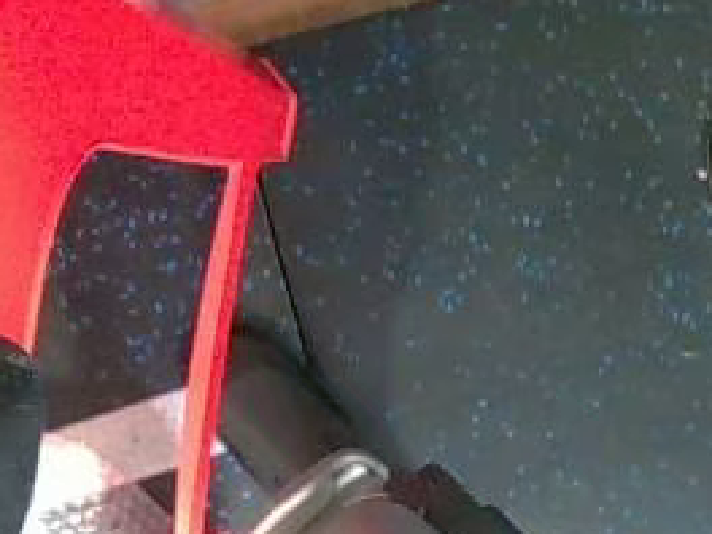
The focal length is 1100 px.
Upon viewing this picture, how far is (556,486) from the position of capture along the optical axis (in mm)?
698

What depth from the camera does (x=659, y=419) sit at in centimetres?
69.9

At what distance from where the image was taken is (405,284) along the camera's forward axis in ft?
2.22

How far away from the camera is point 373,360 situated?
0.68 meters

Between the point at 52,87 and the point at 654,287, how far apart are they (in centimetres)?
49.1

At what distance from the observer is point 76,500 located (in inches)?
26.55

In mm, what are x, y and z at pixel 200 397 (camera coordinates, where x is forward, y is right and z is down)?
(553, -79, 67)

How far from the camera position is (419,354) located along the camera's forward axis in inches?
26.83

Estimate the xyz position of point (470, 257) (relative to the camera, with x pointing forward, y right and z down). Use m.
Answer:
(0.677, 0.070, -0.006)

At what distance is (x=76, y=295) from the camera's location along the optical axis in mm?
655

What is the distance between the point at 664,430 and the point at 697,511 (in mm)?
59

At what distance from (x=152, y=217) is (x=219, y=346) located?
125 millimetres

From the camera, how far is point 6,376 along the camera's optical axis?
9.0 cm

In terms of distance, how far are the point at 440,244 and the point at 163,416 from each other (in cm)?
20.2

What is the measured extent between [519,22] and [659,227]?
0.15 metres

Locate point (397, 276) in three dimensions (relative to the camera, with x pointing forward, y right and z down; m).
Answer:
(0.675, 0.025, 0.006)

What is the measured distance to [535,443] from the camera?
0.69 meters

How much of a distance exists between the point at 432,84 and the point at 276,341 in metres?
0.18
